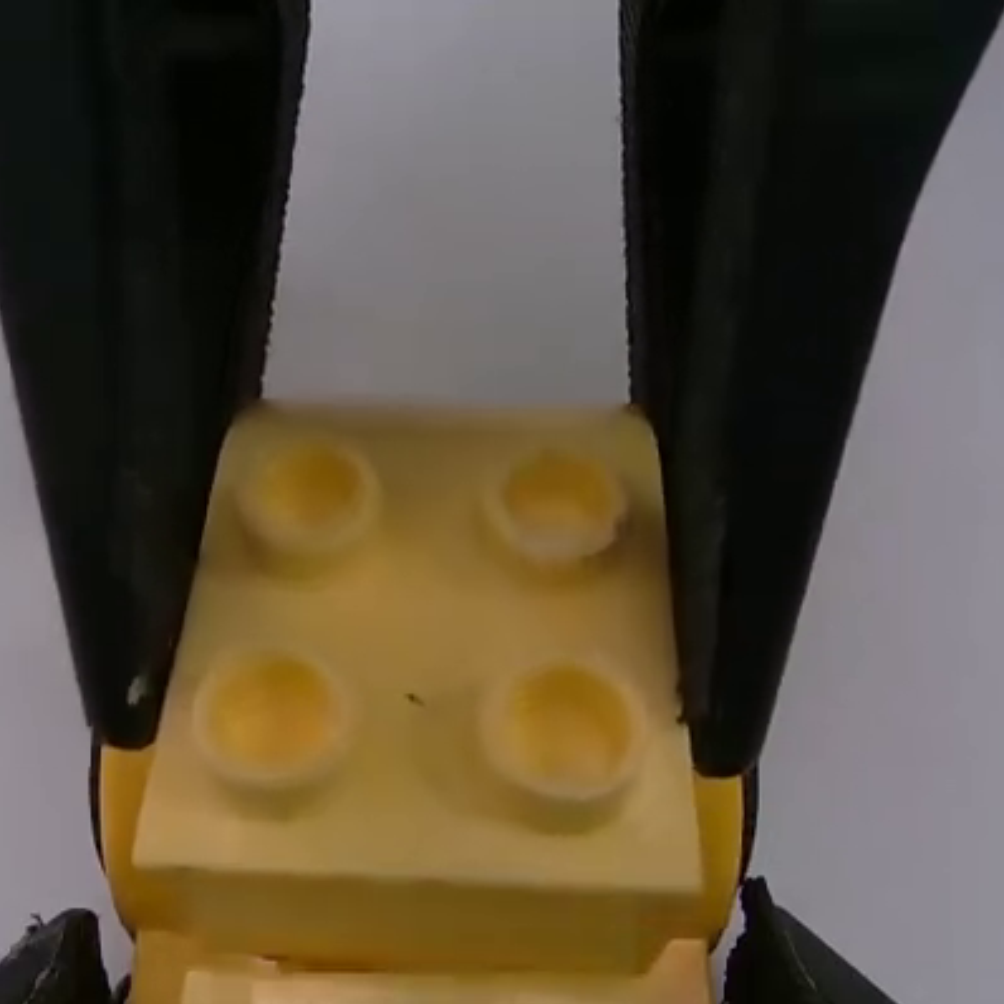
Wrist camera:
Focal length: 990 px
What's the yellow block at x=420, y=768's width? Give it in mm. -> 33 millimeters
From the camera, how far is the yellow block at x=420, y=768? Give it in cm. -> 6.3 centimeters
